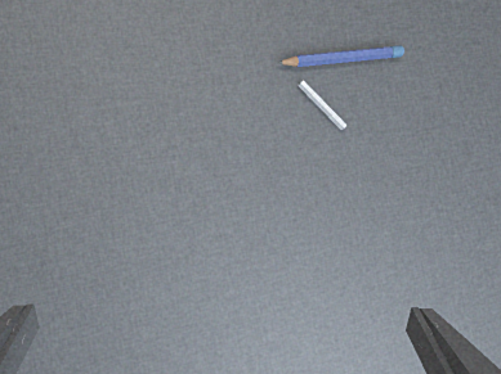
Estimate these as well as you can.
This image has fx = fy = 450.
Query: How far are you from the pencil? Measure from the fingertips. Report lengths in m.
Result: 0.309
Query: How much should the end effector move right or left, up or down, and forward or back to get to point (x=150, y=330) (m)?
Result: 0.054 left, 0.161 down and 0.156 forward
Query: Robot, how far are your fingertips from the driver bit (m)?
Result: 0.282
